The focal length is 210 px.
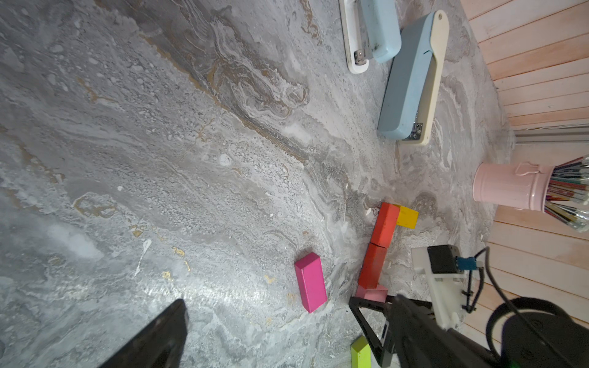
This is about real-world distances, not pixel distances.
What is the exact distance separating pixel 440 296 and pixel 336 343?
156 millimetres

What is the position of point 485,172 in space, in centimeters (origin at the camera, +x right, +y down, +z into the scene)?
(45.1, -3.3, 47.3)

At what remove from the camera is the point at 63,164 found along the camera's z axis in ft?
0.421

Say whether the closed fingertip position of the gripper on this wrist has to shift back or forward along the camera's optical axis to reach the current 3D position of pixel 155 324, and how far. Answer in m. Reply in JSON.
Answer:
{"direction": "back", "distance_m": 0.019}

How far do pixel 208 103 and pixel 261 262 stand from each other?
14.8cm

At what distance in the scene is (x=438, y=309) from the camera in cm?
21.8

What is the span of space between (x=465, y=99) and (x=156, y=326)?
551 mm

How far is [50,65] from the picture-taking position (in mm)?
120

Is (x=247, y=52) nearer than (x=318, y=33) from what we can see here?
Yes

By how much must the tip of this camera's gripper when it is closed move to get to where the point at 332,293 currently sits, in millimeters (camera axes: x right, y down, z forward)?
(58, 82, 182)

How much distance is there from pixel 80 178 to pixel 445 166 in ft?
1.684

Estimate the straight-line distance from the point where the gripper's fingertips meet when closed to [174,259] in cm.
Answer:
12.0

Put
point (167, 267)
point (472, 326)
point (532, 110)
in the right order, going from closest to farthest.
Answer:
point (167, 267)
point (532, 110)
point (472, 326)

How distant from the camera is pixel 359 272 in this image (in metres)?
0.301

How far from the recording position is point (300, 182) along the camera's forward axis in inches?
8.84

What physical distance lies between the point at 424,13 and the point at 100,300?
474 millimetres

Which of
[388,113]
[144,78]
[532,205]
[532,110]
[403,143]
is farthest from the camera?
[532,110]

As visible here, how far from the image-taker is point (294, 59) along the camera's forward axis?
0.200 m

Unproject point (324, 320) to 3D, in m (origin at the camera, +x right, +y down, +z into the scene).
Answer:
(0.047, 0.167, 0.277)

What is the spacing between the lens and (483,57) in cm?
41.6

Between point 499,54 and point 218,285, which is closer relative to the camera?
point 218,285

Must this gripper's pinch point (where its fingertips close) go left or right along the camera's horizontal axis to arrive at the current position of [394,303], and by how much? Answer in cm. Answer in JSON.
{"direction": "right", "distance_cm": 4.6}

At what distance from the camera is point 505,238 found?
2.042ft

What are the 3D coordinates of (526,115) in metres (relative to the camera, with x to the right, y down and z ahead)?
(0.616, -0.177, 0.535)

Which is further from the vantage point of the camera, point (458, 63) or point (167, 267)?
point (458, 63)

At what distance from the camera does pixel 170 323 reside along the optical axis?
8.0 centimetres

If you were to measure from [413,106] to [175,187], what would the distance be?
0.911 feet
